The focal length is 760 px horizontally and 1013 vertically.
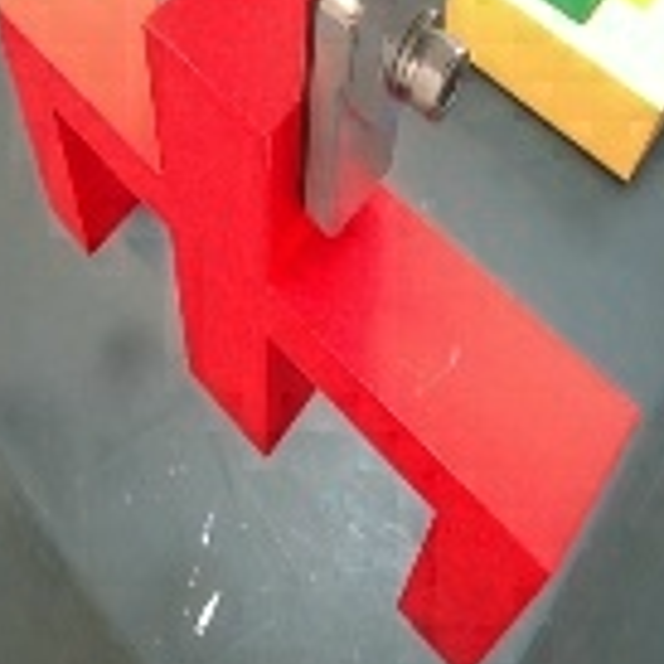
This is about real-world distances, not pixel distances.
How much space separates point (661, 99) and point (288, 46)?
38.4cm

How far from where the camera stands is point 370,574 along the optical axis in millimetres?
389

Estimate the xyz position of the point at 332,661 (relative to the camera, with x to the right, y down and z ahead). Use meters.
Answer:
(-0.001, 0.118, 0.371)

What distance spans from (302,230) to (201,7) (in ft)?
0.12

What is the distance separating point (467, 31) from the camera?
0.51 m

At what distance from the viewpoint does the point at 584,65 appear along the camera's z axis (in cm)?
46.6

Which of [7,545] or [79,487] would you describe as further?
[79,487]

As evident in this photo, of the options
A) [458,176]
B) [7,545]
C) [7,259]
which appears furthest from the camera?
[458,176]

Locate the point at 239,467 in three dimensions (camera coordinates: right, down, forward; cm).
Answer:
(-5.0, 5.4, 40.3)

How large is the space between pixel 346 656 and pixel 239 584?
0.06 m

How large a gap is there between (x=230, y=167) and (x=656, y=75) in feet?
1.30

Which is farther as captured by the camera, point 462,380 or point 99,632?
point 99,632

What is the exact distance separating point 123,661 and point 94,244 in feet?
0.62

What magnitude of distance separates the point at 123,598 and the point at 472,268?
0.28 metres

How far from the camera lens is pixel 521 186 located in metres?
0.49

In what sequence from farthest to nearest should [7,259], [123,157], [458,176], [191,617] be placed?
[458,176] > [7,259] > [191,617] > [123,157]

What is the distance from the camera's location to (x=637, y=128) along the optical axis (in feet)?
1.53

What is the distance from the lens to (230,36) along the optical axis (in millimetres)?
122

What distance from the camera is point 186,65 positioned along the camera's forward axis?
0.12 meters

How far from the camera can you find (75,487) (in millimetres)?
390

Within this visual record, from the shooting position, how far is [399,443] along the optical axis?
13.9 cm

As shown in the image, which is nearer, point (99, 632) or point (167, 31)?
point (167, 31)

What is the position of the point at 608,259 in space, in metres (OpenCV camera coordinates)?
(0.162, -0.033, 0.474)
